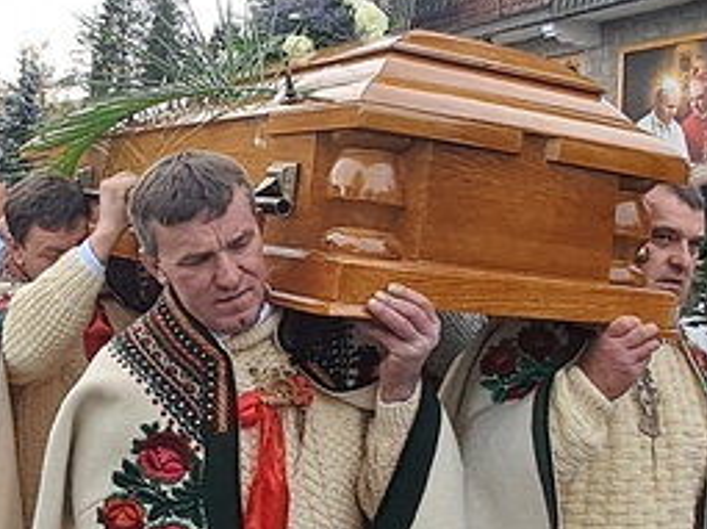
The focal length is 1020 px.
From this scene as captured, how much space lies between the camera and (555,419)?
2.29m

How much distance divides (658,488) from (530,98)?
3.18 feet

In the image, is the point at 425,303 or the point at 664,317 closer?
the point at 425,303

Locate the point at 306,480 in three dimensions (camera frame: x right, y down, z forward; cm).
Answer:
(-10, 44, 206)

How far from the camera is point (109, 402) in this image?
1.91m

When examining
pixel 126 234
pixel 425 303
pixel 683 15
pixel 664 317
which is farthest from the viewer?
pixel 683 15

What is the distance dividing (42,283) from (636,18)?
40.9 ft

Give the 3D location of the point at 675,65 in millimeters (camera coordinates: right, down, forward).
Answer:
(3878, -2443, 13032)

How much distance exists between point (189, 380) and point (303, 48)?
1018mm

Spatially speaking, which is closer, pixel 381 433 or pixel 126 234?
pixel 381 433

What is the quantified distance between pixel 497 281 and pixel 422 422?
348mm

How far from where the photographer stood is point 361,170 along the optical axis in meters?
1.88

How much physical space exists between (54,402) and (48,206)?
24.9 inches

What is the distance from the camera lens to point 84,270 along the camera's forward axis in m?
2.41

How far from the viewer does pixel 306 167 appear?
1.97 metres

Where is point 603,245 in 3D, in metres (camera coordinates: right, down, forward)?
(0.49, -0.04, 2.12)

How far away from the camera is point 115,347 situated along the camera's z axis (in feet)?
6.52

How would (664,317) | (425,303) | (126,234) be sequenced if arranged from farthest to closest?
(126,234)
(664,317)
(425,303)

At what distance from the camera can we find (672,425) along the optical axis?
8.28 ft

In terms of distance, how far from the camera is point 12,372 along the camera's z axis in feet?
8.47

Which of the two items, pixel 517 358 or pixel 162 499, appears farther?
pixel 517 358

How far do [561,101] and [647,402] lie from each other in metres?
0.78

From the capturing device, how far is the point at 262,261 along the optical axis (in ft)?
6.46
